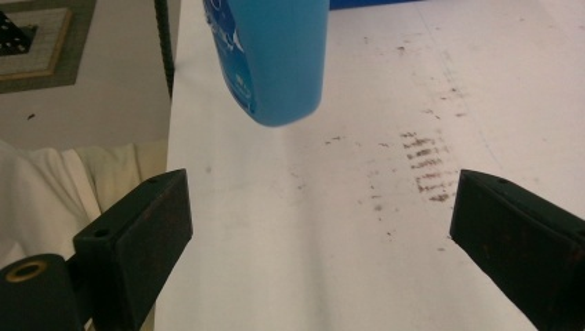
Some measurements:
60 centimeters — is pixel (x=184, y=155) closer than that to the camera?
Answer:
Yes.
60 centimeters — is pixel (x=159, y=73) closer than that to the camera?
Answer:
No.
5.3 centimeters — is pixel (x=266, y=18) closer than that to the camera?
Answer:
No.
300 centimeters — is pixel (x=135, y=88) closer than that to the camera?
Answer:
Yes.
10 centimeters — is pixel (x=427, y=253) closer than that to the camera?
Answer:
No.
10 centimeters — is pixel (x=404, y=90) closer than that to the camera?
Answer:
No.
